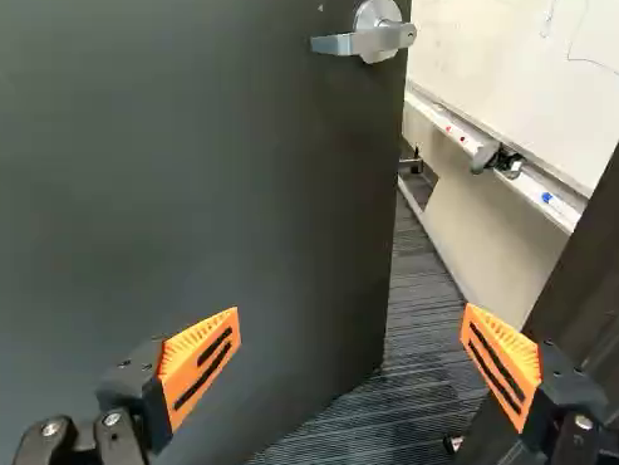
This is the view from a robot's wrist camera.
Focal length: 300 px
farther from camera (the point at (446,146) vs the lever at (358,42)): the point at (446,146)
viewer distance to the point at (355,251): 0.684 metres
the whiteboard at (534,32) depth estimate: 0.668 metres
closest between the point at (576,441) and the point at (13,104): the point at (576,441)
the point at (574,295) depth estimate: 0.254 metres
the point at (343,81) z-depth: 0.472 metres
